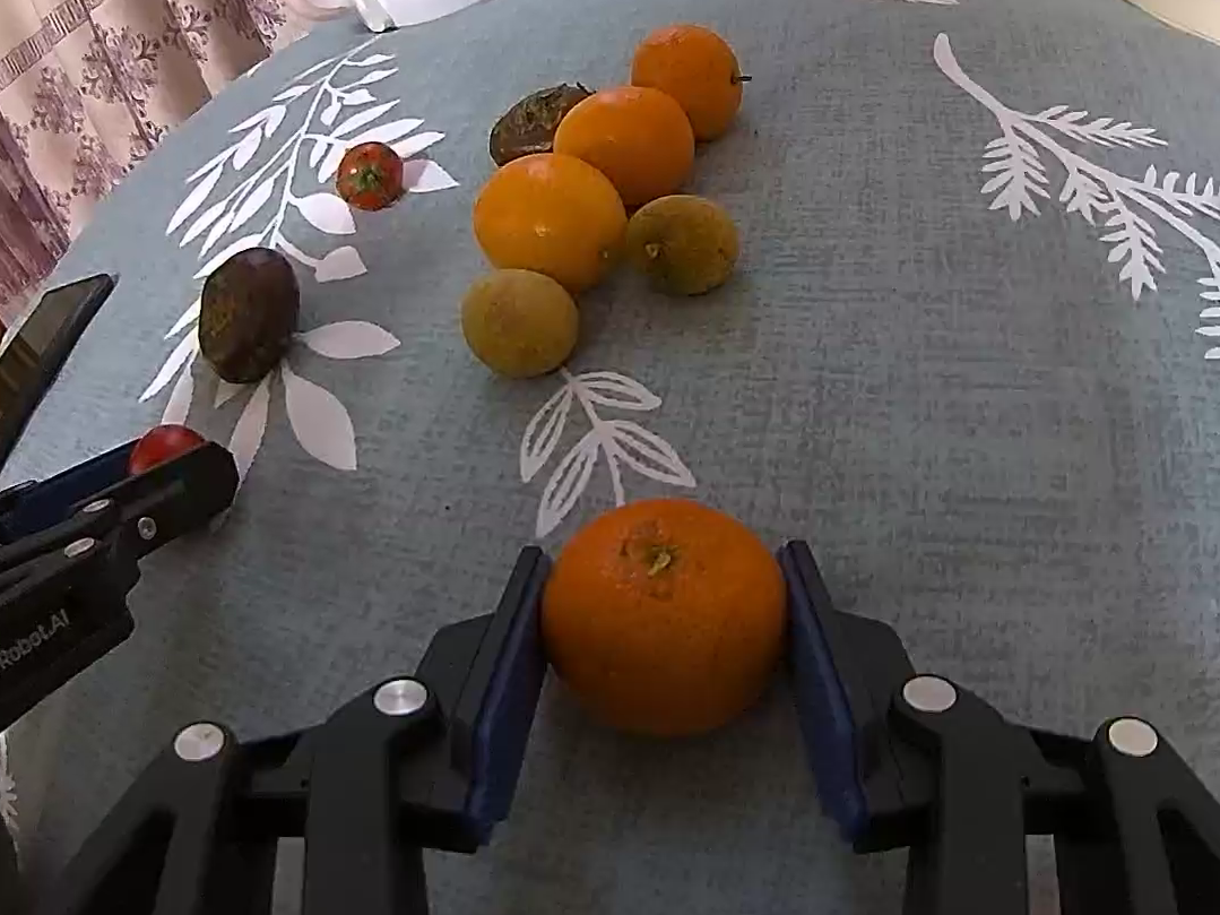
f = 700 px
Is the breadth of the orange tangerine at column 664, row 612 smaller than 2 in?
Yes.
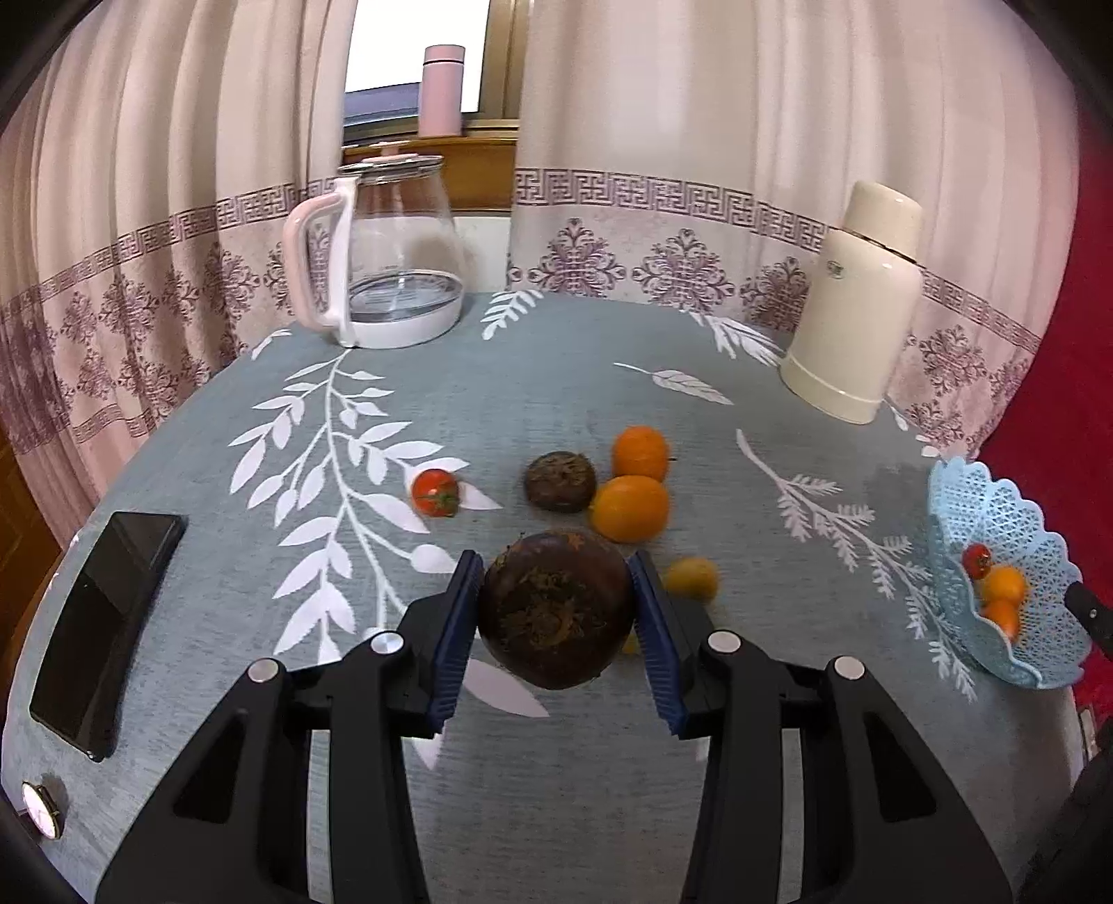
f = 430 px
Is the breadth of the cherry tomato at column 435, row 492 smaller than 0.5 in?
No.
